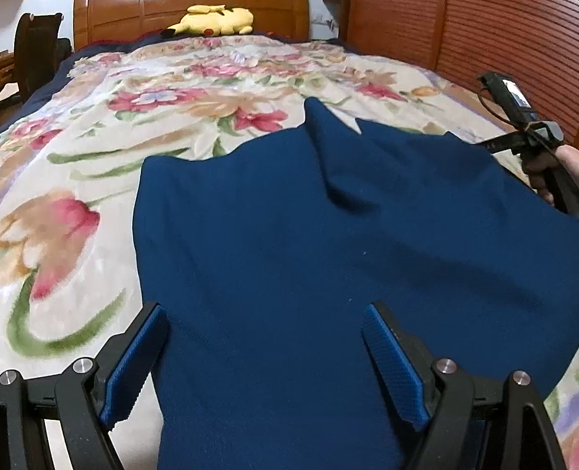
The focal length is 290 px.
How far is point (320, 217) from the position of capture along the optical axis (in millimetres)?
192

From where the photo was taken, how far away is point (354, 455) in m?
0.082

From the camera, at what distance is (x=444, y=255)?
0.546ft

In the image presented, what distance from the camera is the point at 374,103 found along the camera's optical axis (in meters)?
0.531

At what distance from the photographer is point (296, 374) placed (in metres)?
0.114

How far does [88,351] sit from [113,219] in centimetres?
12.1

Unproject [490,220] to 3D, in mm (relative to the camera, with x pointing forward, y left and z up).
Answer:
(192, -159, 11)

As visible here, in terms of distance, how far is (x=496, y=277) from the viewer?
0.155 metres

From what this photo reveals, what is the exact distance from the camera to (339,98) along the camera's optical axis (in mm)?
532

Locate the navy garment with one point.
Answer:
(319, 272)

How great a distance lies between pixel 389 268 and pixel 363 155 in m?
0.103

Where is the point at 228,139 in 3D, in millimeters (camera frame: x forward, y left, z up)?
(344, 74, 118)

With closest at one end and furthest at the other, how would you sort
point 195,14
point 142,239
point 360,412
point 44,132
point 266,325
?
point 360,412 → point 266,325 → point 142,239 → point 44,132 → point 195,14

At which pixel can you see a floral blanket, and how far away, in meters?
[58, 216], 0.207 meters

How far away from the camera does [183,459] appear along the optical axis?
0.079m

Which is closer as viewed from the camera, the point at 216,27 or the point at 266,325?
the point at 266,325

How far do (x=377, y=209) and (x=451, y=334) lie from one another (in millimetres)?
95

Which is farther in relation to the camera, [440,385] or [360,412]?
[360,412]

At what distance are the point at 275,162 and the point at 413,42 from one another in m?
1.181
